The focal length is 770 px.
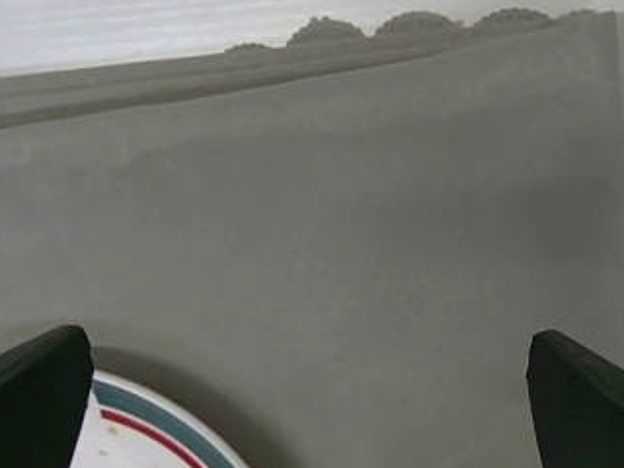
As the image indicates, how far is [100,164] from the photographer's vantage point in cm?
29.2

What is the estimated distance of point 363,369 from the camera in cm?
29.0

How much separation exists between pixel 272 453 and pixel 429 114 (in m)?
0.15

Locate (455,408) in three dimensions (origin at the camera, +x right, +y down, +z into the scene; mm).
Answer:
(54, 66, 285)

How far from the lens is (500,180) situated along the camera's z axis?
0.26 metres

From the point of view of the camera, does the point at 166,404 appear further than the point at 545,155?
Yes

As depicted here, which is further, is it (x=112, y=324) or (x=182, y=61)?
(x=112, y=324)

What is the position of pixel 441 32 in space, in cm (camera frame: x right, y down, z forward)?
(4.5, -7.0, 26.4)

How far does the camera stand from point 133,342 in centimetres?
31.2

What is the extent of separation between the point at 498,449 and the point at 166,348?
0.444ft

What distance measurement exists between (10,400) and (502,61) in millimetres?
181

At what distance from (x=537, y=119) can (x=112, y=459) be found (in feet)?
0.71

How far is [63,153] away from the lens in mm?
291

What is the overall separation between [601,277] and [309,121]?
0.369ft

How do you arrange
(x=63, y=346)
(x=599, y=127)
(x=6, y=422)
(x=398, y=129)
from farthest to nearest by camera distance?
(x=398, y=129) → (x=599, y=127) → (x=63, y=346) → (x=6, y=422)

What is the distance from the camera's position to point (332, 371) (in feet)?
0.96

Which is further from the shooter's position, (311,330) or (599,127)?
(311,330)

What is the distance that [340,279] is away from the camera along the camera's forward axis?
28.5cm

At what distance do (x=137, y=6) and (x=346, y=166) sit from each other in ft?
0.34

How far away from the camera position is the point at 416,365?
28.5 centimetres

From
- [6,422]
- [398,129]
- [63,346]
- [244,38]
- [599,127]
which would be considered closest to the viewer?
[6,422]

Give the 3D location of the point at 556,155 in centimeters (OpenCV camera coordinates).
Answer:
(8.0, -2.6, 24.7)

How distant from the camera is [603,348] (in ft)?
0.85
